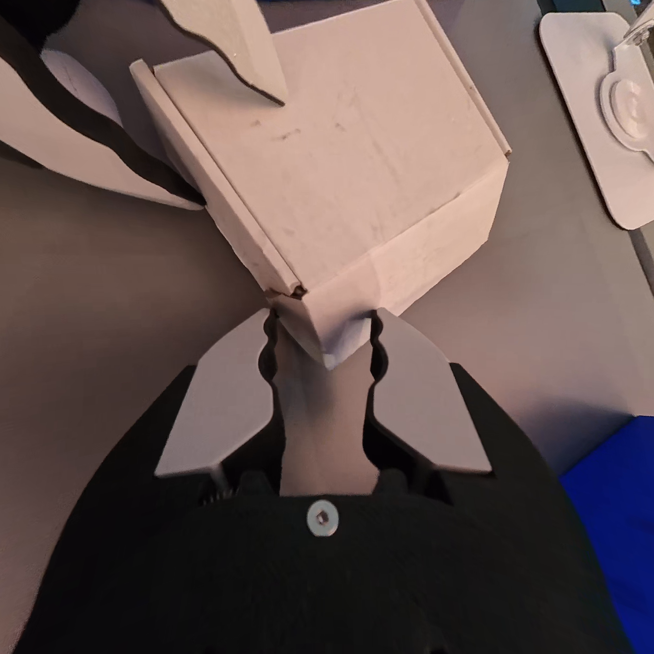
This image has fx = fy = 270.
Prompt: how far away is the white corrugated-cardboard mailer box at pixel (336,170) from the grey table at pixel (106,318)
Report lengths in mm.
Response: ~132 millimeters

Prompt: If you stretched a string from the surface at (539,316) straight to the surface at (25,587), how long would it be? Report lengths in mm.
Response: ~342 millimeters

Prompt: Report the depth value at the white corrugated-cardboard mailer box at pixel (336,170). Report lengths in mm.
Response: ~122 millimeters

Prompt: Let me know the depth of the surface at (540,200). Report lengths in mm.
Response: ~241 millimeters

